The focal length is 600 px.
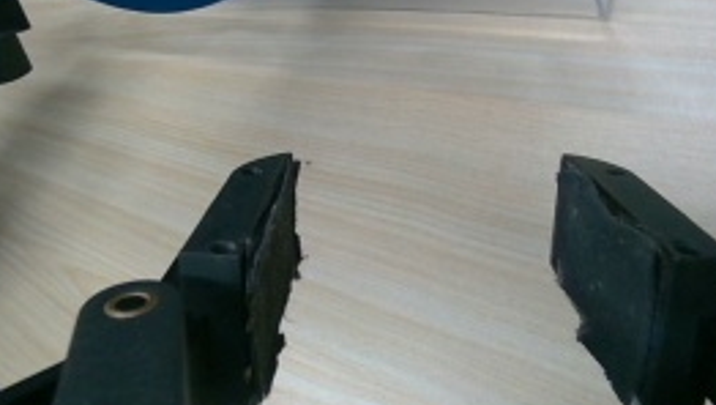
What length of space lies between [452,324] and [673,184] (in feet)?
0.258

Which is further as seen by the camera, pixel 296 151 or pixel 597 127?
pixel 296 151

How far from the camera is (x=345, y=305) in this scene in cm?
21.6

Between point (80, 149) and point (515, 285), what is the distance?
268 mm

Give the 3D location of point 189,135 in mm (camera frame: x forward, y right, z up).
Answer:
(294, -83, 33)

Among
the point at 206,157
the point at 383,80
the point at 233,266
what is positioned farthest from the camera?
the point at 206,157

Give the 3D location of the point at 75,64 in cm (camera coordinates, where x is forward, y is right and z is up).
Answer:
(37.8, -18.1, 8.9)

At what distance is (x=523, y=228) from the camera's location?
0.188 meters

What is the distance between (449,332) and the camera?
19.2 centimetres

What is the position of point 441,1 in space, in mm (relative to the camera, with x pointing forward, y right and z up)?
(220, 32, 76)

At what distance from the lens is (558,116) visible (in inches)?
7.55

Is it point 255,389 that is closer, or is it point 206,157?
point 255,389

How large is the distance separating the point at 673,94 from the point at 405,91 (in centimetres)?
9.5

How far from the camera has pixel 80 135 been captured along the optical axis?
0.349m

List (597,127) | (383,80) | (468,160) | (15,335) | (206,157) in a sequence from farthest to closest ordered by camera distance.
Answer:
(15,335) > (206,157) > (383,80) > (468,160) > (597,127)

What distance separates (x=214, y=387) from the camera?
0.257 ft

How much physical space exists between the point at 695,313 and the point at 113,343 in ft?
0.217

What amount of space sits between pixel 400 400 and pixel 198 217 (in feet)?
0.423

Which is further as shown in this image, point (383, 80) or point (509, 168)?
point (383, 80)

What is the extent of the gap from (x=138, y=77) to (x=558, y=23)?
0.236m

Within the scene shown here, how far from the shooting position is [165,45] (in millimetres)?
330

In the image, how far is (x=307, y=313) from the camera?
0.736 ft

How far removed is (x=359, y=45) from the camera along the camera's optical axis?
24.9 cm
